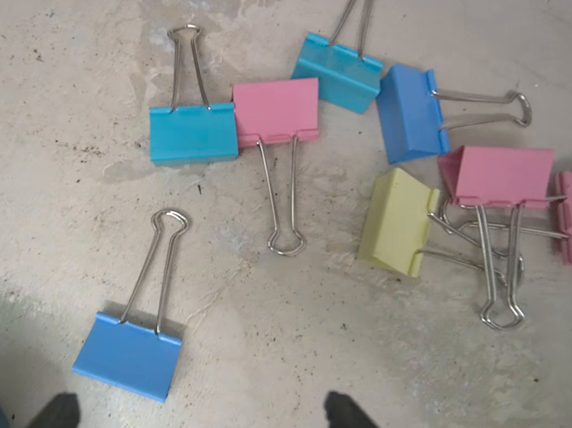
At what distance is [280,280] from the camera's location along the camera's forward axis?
0.227 meters

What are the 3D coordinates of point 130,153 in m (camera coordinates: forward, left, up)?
(0.219, 0.100, 0.036)

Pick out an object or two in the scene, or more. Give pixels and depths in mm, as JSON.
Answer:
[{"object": "lone blue clip", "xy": [128, 356], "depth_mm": 184}]

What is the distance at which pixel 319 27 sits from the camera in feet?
0.865

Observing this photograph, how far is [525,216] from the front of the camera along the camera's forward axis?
0.887ft

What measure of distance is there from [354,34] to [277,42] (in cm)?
5.3

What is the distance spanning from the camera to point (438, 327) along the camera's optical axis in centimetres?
24.4

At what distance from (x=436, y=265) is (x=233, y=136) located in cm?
14.3

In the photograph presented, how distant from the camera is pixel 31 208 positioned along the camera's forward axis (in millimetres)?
199

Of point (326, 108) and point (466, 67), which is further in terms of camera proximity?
point (466, 67)

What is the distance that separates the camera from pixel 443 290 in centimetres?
24.9

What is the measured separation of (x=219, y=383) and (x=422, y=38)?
250mm

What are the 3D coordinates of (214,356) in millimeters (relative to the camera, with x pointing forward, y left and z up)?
(210, 43, -77)

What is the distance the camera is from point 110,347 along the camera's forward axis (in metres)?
0.184

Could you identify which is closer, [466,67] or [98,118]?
[98,118]

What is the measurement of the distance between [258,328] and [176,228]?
7.4cm

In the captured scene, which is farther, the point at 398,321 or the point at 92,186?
the point at 398,321

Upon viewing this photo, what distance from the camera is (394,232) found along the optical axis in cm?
22.5
